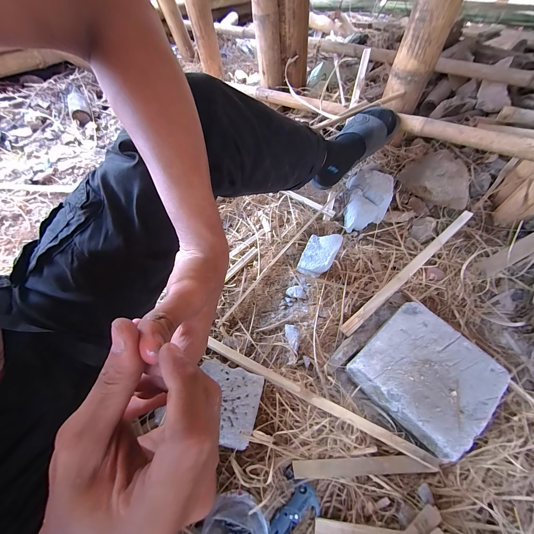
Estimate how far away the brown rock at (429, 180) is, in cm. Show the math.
Endpoints: (397, 178), (469, 178)
Actual size ≈ 21.3 cm
Size in the image = 469 - 397 = 72 px
Focal length ≈ 240 px
Distance from the camera = focal length · actual size / size in the image = 240 · 21.3 / 72 = 71.0 cm
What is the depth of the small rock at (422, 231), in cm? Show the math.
Endpoints: (409, 230), (435, 230)
Actual size ≈ 7.2 cm
Size in the image = 435 - 409 = 26 px
Distance from the camera = focal length · actual size / size in the image = 240 · 7.2 / 26 = 66.5 cm
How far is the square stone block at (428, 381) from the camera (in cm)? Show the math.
Endpoints: (377, 332), (486, 426)
Actual size ≈ 27.5 cm
Size in the image = √((486 - 377)² + (426 - 332)²) = 144 px
Distance from the camera = focal length · actual size / size in the image = 240 · 27.5 / 144 = 45.8 cm
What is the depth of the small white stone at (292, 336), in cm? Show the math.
Endpoints: (293, 324), (293, 351)
Actual size ≈ 5.7 cm
Size in the image = 351 - 324 = 27 px
Distance from the camera = focal length · actual size / size in the image = 240 · 5.7 / 27 = 50.7 cm
